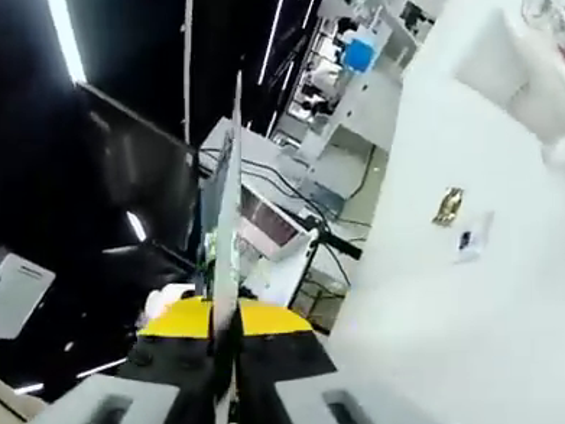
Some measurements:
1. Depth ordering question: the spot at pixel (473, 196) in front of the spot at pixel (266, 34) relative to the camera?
Yes
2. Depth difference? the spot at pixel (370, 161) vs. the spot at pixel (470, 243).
Around 3.36 metres
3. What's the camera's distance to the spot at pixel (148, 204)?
Around 0.91 metres
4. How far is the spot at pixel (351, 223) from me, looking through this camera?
Around 3.36 metres
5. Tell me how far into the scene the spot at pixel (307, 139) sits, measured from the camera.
Around 3.85 metres
